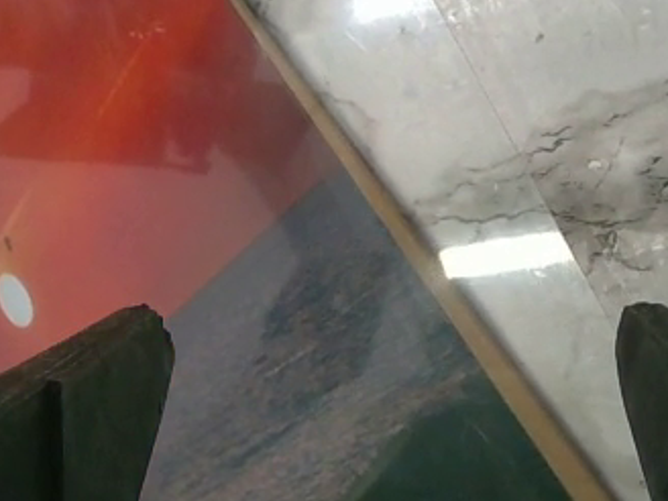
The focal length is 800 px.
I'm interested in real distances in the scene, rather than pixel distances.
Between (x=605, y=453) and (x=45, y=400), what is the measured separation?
0.147 m

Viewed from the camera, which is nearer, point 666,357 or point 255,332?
point 666,357

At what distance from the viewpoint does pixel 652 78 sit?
6.43 inches

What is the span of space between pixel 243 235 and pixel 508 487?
110 millimetres

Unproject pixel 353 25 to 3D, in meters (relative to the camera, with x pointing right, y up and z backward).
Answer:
(0.005, 0.059, -0.207)

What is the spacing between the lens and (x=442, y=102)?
198 mm

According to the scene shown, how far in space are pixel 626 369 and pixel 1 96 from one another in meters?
0.256

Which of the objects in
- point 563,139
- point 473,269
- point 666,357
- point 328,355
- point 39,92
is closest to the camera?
point 666,357

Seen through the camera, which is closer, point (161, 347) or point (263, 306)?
point (161, 347)

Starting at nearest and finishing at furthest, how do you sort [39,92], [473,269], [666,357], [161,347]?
[666,357], [161,347], [473,269], [39,92]

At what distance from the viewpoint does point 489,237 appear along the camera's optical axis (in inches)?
7.96

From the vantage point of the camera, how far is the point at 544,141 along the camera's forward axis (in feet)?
0.603

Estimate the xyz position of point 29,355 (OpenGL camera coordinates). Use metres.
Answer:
(-0.132, -0.046, -0.369)

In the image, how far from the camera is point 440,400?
0.750 ft

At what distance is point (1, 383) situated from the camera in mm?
108

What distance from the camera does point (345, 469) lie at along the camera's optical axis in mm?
264

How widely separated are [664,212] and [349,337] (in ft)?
0.343

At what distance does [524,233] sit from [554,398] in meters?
0.045

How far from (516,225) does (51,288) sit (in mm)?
213

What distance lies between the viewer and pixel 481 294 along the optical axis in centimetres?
20.9

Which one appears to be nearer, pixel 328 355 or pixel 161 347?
pixel 161 347

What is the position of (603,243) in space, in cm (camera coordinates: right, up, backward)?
(6.4, 0.2, -18.3)

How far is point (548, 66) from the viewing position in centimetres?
17.7
